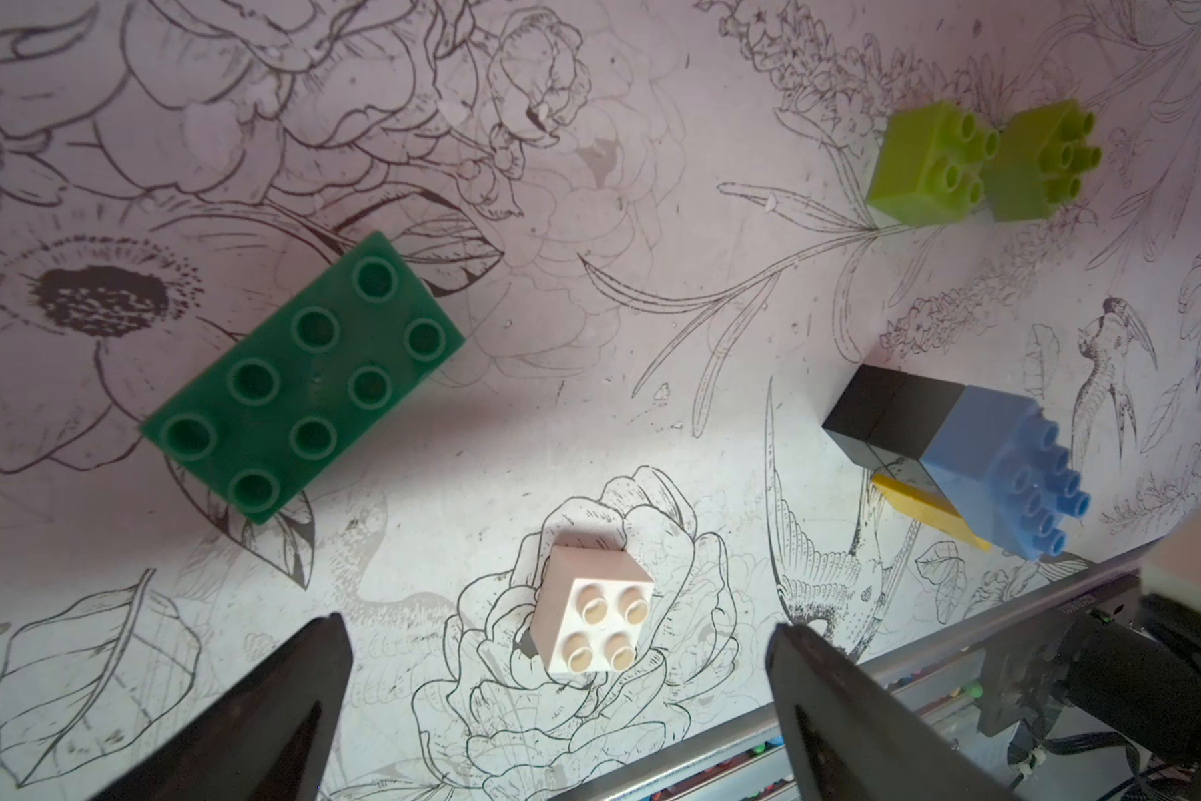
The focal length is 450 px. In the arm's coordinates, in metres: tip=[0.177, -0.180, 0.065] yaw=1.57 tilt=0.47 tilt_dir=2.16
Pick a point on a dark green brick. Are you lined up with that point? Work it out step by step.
Dark green brick: at (302, 377)
Going straight down, the gripper lands at: (494, 523)
Gap right in the picture ≈ -0.047 m
Gap up in the picture ≈ 0.053 m
Picture right, in the arm's axes = (cos(yaw), sin(yaw)) = (cos(1.57), sin(1.57)) = (0.001, 1.000)
Picture up, in the arm's axes = (-sin(yaw), cos(yaw)) = (-1.000, 0.001)
Move = gap right × picture right + gap up × picture up = -0.047 × (0.001, 1.000) + 0.053 × (-1.000, 0.001) = (-0.053, -0.047) m
Goal = tip + move = (0.177, -0.180) + (-0.053, -0.047) = (0.124, -0.227) m
Distance to move = √((-0.053)² + (-0.047)²) = 0.071 m
Lined up (within 0.02 m)? 0.071 ≥ 0.02, so no
